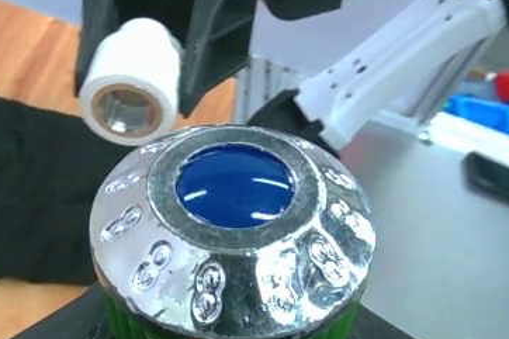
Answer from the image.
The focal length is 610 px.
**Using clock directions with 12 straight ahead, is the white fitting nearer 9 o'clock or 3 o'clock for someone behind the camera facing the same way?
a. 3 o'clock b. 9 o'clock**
b

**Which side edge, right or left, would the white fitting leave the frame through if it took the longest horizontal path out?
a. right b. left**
a

